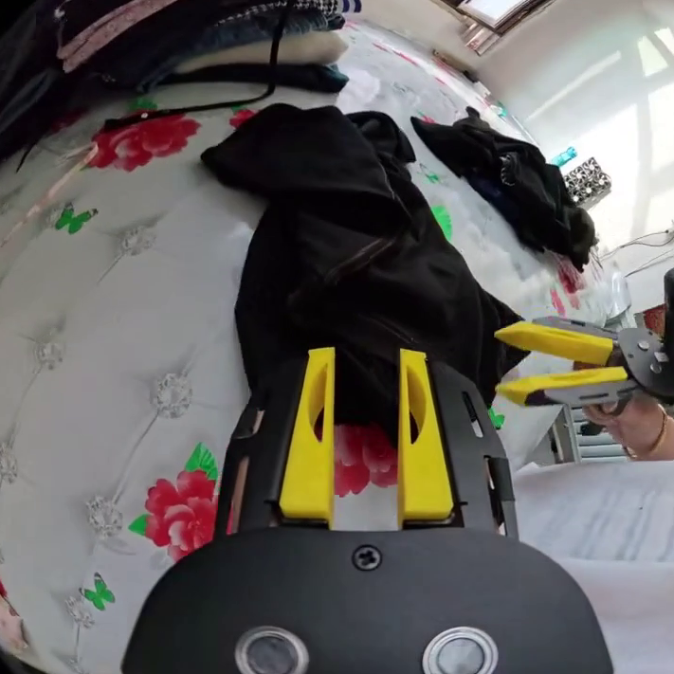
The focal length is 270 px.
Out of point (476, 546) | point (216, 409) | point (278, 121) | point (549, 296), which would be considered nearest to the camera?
point (476, 546)

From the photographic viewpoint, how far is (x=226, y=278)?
258mm

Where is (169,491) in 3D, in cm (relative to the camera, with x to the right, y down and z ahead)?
(-15.0, 12.9, 18.3)

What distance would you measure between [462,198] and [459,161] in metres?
0.134

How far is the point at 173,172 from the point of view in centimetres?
26.6

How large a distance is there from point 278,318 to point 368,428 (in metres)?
0.143

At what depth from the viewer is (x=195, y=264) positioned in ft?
0.820

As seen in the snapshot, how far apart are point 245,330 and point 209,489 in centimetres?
14.7

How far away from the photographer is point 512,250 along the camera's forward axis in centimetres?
52.7

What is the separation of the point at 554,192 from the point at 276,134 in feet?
2.688

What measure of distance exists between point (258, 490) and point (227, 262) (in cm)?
25.0

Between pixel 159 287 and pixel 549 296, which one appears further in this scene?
pixel 549 296

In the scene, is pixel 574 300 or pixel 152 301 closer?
pixel 152 301

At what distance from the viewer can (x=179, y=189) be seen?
0.865ft

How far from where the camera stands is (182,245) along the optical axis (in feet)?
0.818

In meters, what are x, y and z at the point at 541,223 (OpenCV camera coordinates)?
(0.554, -0.328, 0.559)

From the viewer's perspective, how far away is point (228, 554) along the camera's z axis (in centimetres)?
4.5

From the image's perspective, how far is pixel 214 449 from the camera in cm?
21.1

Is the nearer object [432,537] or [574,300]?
[432,537]

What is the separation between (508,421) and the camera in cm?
34.5

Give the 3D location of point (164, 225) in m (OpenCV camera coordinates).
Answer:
(-0.190, -0.122, 0.246)

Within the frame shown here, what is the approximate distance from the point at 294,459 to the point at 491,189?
73.6 cm

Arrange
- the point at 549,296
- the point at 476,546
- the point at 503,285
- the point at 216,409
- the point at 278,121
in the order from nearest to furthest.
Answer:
the point at 476,546, the point at 216,409, the point at 278,121, the point at 503,285, the point at 549,296
